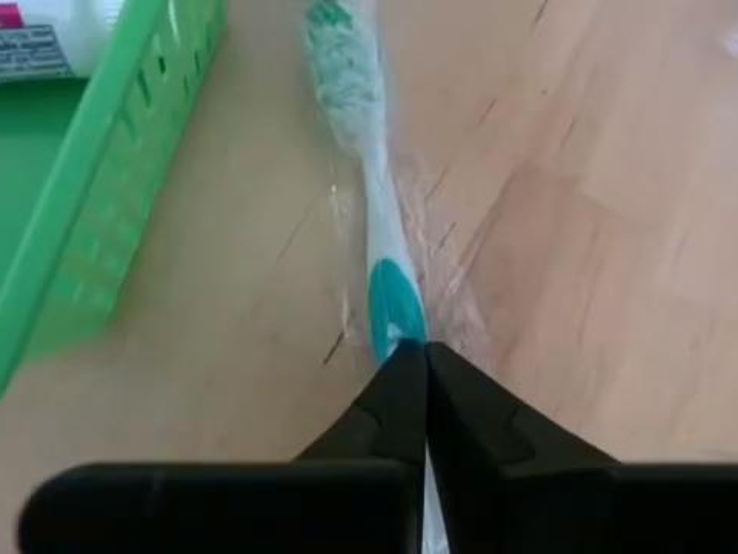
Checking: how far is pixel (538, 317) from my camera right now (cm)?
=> It's about 11.9 cm away.
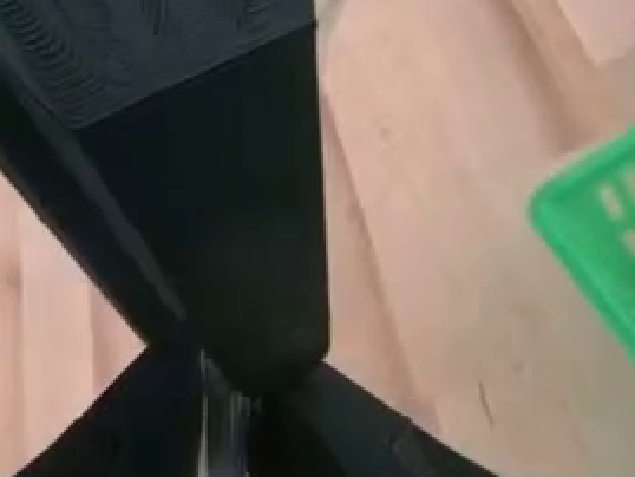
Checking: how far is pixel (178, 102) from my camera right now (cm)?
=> It's about 7.2 cm away.
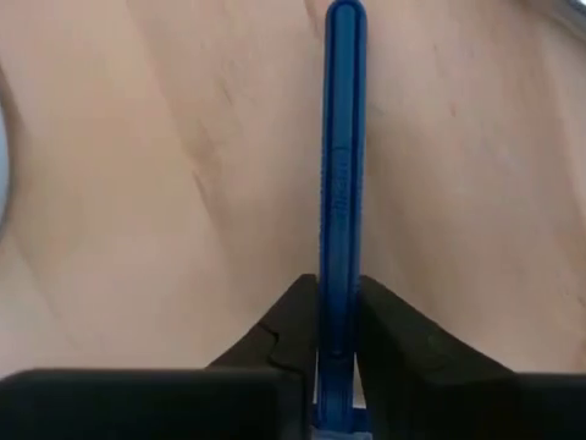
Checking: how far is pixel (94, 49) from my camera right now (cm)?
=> It's about 10.6 cm away.
